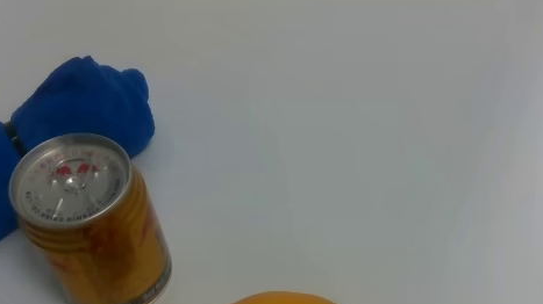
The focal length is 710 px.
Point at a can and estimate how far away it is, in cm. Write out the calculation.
Location: (76, 190)
Edge pixels: (45, 255), (147, 190)
Size in pixels = √((147 - 45)² + (255 - 190)²) = 121 px
Real size ≈ 6.0 cm
Distance = focal length · real size / size in pixels = 710 · 6.0 / 121 = 35.2 cm
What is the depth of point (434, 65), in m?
0.552
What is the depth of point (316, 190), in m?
0.476
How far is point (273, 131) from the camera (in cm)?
50.8
